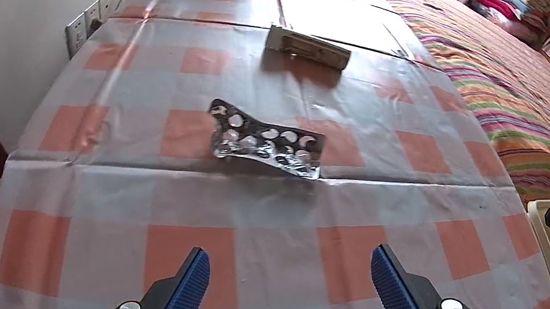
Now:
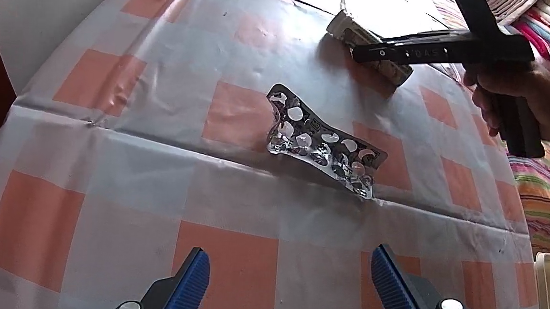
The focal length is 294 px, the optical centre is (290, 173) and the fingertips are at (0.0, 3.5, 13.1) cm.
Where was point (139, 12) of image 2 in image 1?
[98, 66]
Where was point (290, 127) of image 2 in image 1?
[234, 133]
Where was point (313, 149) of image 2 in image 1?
[257, 147]
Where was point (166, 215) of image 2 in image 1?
[136, 222]
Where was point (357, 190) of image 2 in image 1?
[302, 174]
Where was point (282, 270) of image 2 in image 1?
[240, 253]
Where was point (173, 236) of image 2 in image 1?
[144, 238]
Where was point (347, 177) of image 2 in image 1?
[291, 165]
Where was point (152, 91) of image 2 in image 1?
[115, 129]
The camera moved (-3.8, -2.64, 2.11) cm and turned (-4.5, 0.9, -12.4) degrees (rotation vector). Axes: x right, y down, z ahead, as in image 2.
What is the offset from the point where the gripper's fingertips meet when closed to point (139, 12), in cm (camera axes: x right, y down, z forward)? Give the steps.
Match in image 1: (98, 66)
Lens distortion: too large to triangulate
Depth by eye ≈ 20.9 cm
Right of the camera ≈ -13.5 cm
Down from the camera ≈ -14.5 cm
Offset = (right, down, depth) - fingertips = (-13.5, -14.5, 20.9) - (0.0, 3.5, 13.1) = (-13.5, -18.0, 7.8) cm
Between the fingers? no
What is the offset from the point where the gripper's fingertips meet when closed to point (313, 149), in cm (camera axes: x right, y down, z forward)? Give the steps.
Match in image 1: (257, 147)
Lens distortion: small
With the camera's turn undone = (257, 147) rotated by (4.5, -0.9, 12.4) degrees = (261, 117)
Parallax in x = 261 - 313 = -52 px
Pixels from centre = 261 - 290 = -29 px
Depth = (focal length × move right - pixels from centre × move ahead) / parallax = (294 × (-3.8) - (-29) × 2.11) / (-52) = (-1117.2 - (-61.19)) / (-52) = -1056.01 / (-52) = 20.3 cm
Right of the camera = (x - centre x) × depth / focal length = (313 - 290) × 20.3 / 294 = 1.6 cm
Down from the camera = (y - centre y) × depth / focal length = (149 - 173) × 20.3 / 294 = -1.7 cm
Offset = (right, down, depth) - fingertips = (1.6, -1.7, 20.3) - (0.0, 3.5, 13.1) = (1.6, -5.2, 7.2) cm
Between the fingers? no
